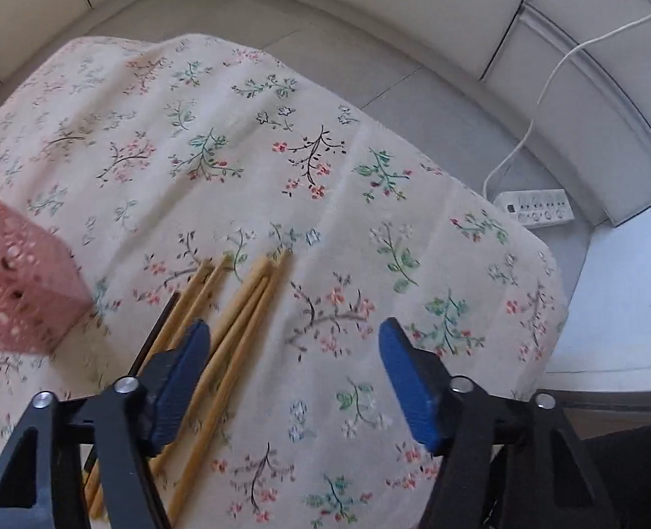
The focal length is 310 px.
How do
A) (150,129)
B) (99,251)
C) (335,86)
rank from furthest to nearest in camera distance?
(335,86) → (150,129) → (99,251)

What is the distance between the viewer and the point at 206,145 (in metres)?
0.20

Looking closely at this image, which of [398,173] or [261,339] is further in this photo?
[398,173]

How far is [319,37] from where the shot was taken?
60.7 centimetres

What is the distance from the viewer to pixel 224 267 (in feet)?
0.60

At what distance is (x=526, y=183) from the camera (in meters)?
0.54

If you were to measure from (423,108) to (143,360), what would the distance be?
640 millimetres

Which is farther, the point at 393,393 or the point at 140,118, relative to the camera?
the point at 140,118

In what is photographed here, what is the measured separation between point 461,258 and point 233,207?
15.6 cm

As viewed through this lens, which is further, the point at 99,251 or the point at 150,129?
the point at 150,129

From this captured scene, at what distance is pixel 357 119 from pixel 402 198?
73 millimetres

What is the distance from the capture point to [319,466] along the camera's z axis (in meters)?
0.16

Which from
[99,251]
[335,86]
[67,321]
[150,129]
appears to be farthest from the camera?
[335,86]

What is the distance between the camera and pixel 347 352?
0.18 meters

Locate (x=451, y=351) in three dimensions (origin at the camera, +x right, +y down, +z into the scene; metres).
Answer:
(0.081, 0.056, 0.181)

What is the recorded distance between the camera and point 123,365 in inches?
6.32

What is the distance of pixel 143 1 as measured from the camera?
0.66m

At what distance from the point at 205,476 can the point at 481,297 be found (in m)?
0.21

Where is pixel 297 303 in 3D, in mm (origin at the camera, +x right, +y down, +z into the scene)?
(-16, 23, 182)

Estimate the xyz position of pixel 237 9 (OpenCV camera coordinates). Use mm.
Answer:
(-232, -722, 633)

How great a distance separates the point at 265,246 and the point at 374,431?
13.2 centimetres

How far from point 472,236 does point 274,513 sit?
0.738 ft

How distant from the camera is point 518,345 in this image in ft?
0.60
